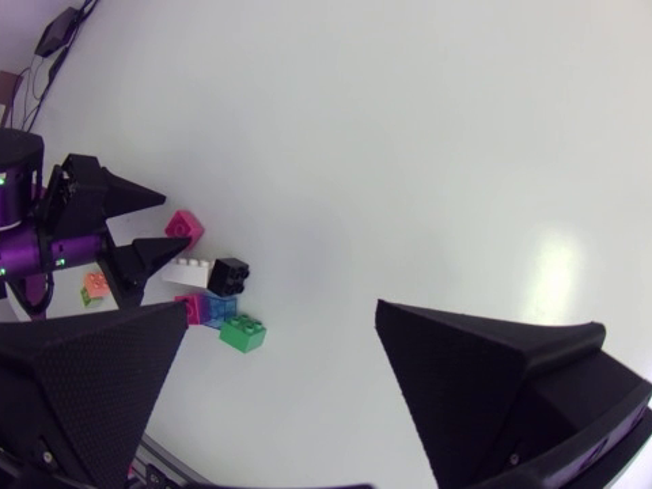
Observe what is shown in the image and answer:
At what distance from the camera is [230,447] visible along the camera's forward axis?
30.2cm

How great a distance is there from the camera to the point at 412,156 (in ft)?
0.813

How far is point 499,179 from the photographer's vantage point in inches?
8.86

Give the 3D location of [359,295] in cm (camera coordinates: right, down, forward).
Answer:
(2.9, 4.3, 26.1)

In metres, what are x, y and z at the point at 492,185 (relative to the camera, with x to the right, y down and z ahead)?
(0.139, -0.046, 0.227)

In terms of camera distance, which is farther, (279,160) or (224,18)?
(224,18)

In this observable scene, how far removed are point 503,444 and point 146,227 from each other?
401 millimetres

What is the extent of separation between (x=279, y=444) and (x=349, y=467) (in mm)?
81

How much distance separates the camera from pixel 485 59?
0.731 ft

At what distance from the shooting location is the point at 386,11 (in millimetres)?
250

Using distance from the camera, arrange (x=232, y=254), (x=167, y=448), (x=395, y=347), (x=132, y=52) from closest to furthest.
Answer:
(x=395, y=347) → (x=232, y=254) → (x=167, y=448) → (x=132, y=52)

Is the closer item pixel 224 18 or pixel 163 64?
pixel 224 18

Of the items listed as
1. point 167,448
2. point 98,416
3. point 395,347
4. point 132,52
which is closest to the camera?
point 98,416

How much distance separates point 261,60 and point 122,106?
258 millimetres

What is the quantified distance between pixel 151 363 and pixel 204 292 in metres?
0.244

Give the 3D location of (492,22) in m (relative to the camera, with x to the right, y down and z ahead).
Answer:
(0.177, -0.215, 0.217)

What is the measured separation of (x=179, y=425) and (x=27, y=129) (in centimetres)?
93.5

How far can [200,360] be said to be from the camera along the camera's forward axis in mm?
314

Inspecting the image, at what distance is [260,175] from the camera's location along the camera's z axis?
29.1cm

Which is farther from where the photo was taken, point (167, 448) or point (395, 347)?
point (167, 448)

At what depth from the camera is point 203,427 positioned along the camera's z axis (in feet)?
1.033

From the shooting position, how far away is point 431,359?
78mm

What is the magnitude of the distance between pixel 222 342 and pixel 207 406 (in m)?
0.094
